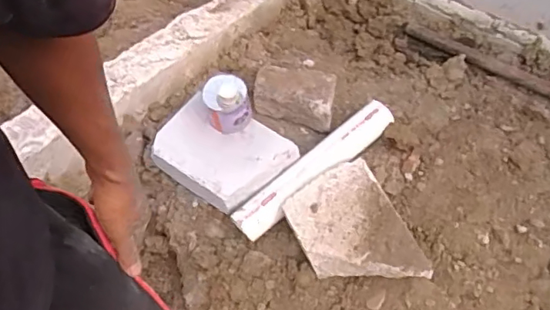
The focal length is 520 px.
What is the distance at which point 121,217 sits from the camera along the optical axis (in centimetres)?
54.6

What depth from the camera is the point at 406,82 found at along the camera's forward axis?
1.330 m

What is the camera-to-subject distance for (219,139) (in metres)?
1.135

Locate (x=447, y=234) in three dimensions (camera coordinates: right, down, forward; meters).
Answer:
(0.350, 0.160, 1.056)

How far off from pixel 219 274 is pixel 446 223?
47.8 centimetres

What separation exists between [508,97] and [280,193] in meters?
0.595

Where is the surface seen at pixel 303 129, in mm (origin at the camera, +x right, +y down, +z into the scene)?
(68, -61, 1264)

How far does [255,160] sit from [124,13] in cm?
101.9

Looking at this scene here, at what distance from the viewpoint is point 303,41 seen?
146.2cm

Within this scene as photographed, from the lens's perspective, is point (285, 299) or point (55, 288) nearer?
point (55, 288)

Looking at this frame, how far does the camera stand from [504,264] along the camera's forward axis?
3.361ft

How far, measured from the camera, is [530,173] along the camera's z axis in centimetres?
109.6

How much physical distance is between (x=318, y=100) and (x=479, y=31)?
489 mm

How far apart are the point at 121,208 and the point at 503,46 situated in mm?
1112

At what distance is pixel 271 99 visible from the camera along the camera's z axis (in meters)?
1.243

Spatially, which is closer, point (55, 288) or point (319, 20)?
point (55, 288)

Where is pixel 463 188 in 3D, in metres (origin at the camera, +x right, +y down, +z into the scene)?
(0.392, 0.070, 1.088)

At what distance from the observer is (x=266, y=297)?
3.511 ft

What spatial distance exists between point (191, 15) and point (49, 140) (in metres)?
0.503

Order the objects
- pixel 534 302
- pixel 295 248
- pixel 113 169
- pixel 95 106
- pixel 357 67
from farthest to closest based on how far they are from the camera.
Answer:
pixel 357 67, pixel 295 248, pixel 534 302, pixel 113 169, pixel 95 106

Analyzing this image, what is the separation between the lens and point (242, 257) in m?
1.091

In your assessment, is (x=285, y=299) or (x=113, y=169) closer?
(x=113, y=169)

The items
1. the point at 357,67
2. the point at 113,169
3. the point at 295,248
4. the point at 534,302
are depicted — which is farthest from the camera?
the point at 357,67
